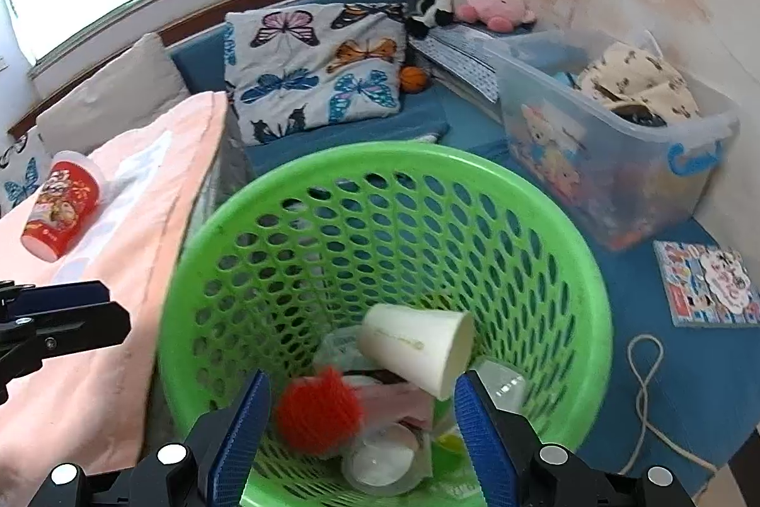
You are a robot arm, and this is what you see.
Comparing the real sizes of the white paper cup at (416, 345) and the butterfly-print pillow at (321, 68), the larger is the butterfly-print pillow.
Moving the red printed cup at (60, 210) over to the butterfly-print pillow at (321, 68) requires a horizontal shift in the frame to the right.
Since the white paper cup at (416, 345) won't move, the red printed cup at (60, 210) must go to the right in the image to meet it.
